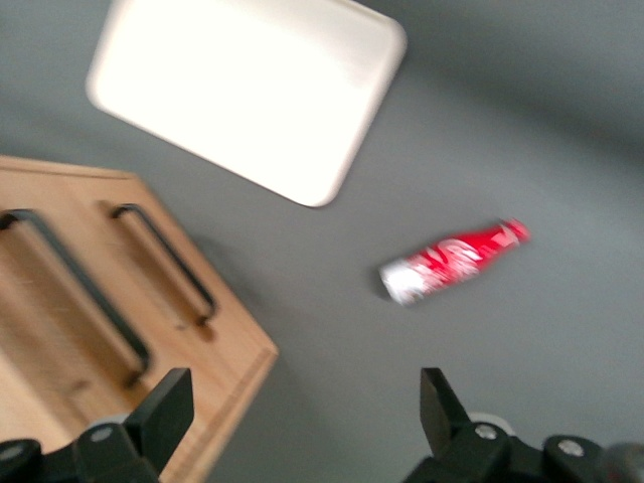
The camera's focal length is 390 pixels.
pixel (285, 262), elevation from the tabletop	0cm
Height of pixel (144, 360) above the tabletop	27cm
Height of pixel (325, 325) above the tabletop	0cm
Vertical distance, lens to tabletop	55cm
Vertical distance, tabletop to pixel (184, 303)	13cm
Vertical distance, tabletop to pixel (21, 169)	19cm
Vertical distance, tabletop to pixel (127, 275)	17cm
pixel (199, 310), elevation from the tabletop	11cm
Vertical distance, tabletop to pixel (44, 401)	33cm
